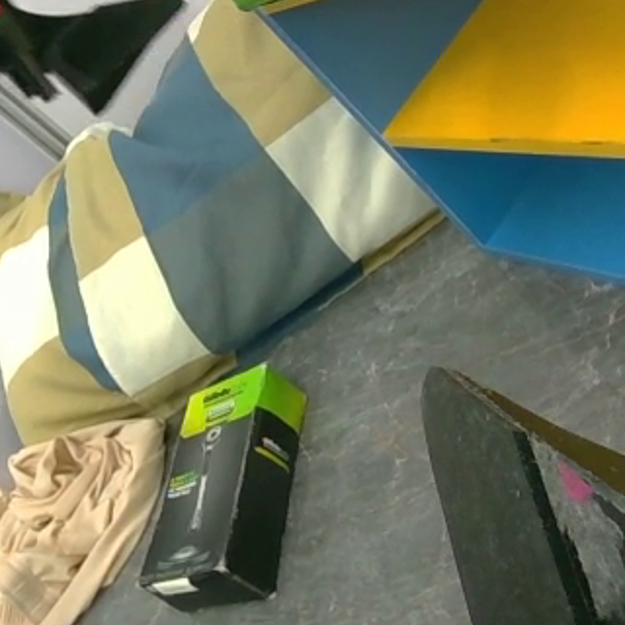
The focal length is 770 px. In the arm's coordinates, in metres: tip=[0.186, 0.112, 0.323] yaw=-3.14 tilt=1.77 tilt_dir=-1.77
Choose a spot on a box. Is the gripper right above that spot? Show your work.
Box: pixel (213, 553)
Spot straight below the gripper: right of the image
Gap right in the image ~ -0.255 m
Gap up in the image ~ 0.234 m
Image right, in the arm's axes = (cos(yaw), sin(yaw)) = (cos(-3.14), sin(-3.14)) = (-1.000, -0.002)
Image up, in the arm's axes = (-sin(yaw), cos(yaw)) = (0.002, -1.000)
Move = gap right * image right + gap up * image up = -0.255 * (-1.000, -0.002) + 0.234 * (0.002, -1.000) = (0.255, -0.233) m
New position = tip + move = (0.186, 0.112) + (0.255, -0.233) = (0.441, -0.121) m
Distance to move = sqrt(0.255**2 + (-0.233)**2) = 0.345 m
Lined up (within 0.02 m)? 0.345 >= 0.02, so no
